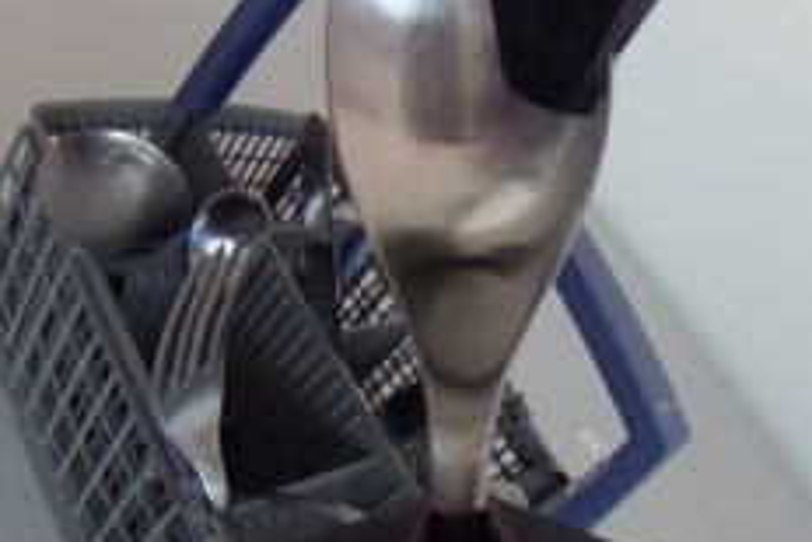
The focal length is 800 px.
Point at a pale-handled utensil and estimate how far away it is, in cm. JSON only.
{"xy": [467, 159], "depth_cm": 9.3}
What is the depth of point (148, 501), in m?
0.216
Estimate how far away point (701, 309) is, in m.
0.779
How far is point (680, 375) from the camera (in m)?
0.713
